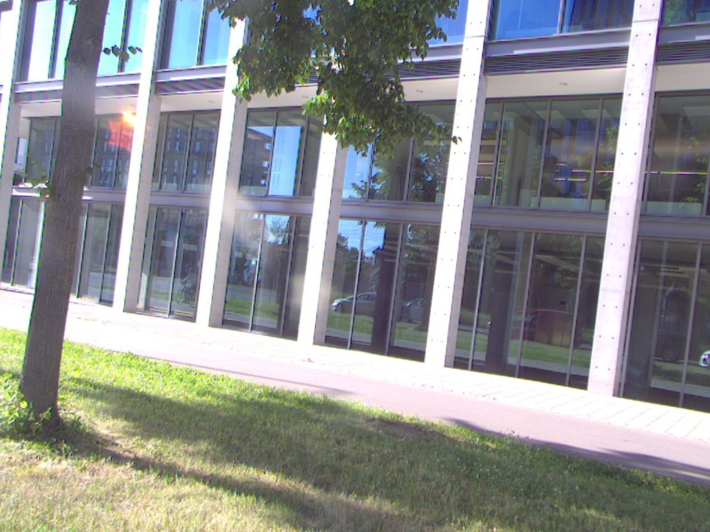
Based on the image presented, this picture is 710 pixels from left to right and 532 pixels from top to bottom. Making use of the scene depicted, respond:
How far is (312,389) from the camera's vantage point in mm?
10545

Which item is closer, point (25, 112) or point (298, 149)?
point (298, 149)

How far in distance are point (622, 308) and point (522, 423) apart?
4944 millimetres

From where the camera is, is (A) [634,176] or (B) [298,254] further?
(B) [298,254]

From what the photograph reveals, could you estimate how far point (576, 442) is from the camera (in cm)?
836

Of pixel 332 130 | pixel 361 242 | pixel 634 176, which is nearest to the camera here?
pixel 332 130

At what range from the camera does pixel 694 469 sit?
7610 mm

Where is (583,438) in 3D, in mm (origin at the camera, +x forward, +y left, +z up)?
(8761, -3028, -2203)

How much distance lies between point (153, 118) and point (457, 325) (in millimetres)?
12203

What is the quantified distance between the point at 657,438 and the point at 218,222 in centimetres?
1362

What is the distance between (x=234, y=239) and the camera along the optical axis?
72.6ft

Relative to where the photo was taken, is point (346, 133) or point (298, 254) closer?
point (346, 133)

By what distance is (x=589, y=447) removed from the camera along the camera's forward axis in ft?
26.9

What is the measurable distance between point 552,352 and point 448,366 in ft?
41.3

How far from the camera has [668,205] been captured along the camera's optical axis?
16144mm

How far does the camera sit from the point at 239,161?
1992 centimetres

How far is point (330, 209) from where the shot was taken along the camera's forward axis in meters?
17.5

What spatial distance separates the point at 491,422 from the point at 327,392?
8.34ft

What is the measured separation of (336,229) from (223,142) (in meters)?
4.54

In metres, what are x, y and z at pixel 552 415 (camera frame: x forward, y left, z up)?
(10.38, -3.10, -2.25)

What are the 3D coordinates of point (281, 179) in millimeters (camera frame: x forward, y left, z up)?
(21542, 2265, 2576)

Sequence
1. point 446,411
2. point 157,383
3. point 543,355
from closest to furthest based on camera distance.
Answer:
point 157,383 → point 446,411 → point 543,355

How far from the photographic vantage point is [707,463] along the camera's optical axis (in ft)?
26.1
